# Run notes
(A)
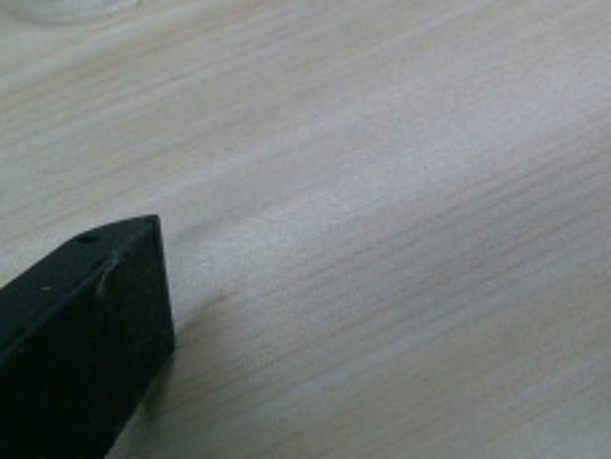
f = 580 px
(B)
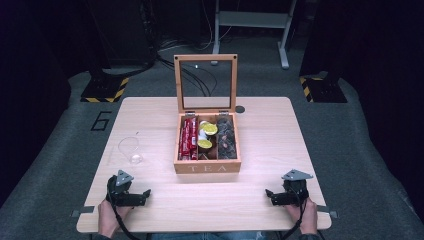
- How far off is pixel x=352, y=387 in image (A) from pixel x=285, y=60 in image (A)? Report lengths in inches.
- 2.7 inches
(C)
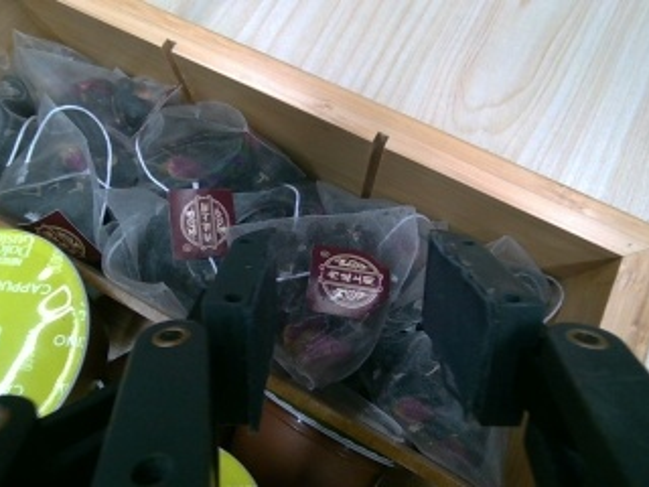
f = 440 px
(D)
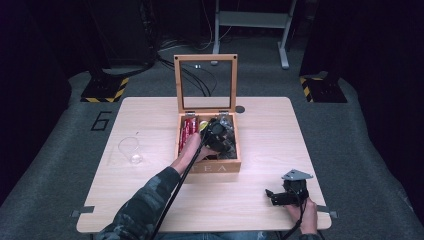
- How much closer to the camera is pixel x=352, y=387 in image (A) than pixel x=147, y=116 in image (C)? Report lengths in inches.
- 2.1 inches
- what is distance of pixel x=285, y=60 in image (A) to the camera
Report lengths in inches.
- 4.9 inches
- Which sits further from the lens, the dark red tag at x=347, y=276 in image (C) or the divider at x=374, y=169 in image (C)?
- The divider
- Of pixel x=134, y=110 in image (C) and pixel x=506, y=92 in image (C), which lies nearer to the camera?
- Pixel x=134, y=110 in image (C)
